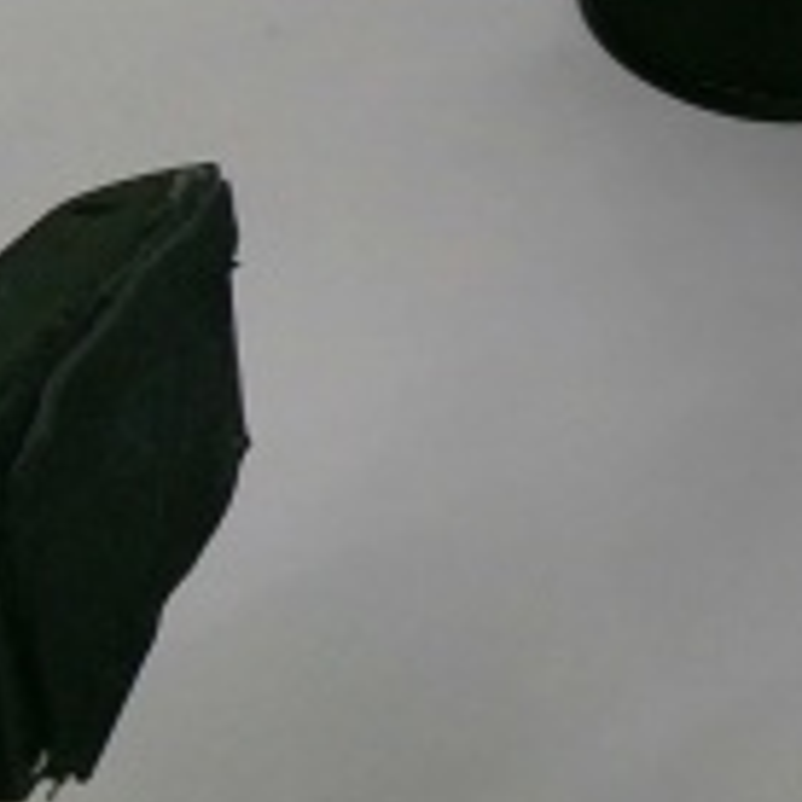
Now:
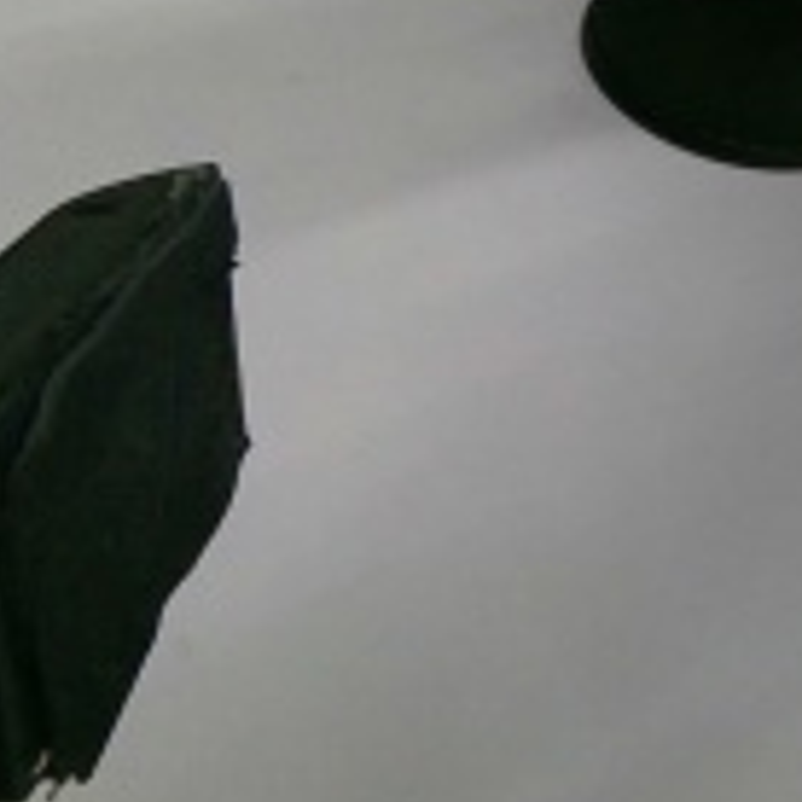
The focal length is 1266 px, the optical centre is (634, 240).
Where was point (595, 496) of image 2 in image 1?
[588, 473]
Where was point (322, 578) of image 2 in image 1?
[293, 563]
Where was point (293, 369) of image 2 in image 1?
[267, 339]
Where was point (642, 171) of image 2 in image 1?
[643, 126]
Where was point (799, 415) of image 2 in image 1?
out of view
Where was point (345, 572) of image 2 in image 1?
[318, 557]
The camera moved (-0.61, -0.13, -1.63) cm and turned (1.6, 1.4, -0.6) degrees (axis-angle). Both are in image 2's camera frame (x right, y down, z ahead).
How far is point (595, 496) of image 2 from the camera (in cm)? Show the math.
In image 1: (588, 473)
Lens distortion: small
With the camera's turn undone = (588, 473) rotated by (-1.6, -1.4, 0.6) degrees = (554, 509)
Disparity in x = 554 - 595 = -41 px
Pixels from centre = 554 - 634 = -80 px
Depth = (focal length * move right - pixels from centre * move ahead) / disparity = (1266 * (-0.61) - (-80) * (-1.63)) / (-41) = (-772.26 - 130.4) / (-41) = -902.66 / (-41) = 22.0 cm
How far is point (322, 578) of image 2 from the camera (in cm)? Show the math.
In image 1: (293, 563)
Lens distortion: small
With the camera's turn undone = (293, 563) rotated by (-1.6, -1.4, 0.6) degrees = (253, 600)
Disparity in x = 253 - 322 = -69 px
Pixels from centre = 253 - 634 = -381 px
Depth = (focal length * move right - pixels from centre * move ahead) / disparity = (1266 * (-0.61) - (-381) * (-1.63)) / (-69) = (-772.26 - 621.03) / (-69) = -1393.29 / (-69) = 20.2 cm
